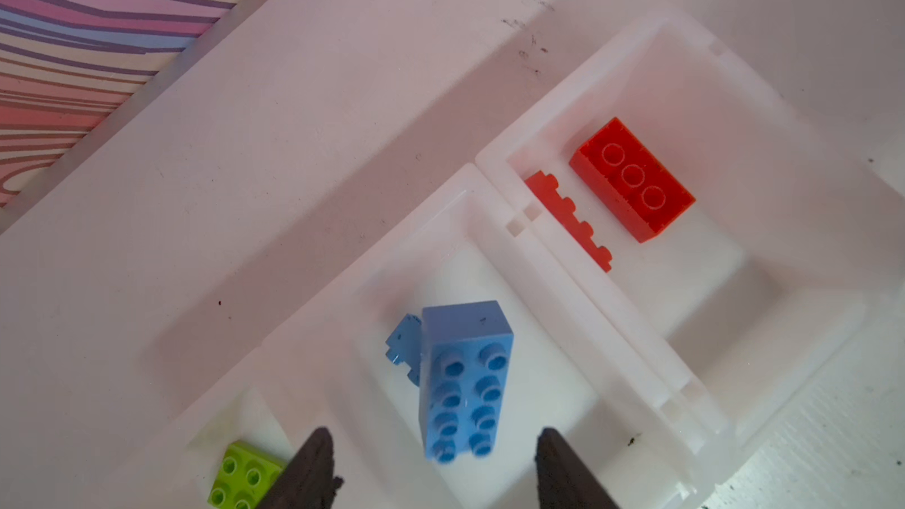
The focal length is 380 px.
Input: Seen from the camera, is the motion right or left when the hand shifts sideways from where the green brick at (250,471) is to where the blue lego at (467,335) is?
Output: right
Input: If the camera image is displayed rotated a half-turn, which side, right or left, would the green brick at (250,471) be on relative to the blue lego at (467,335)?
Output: right
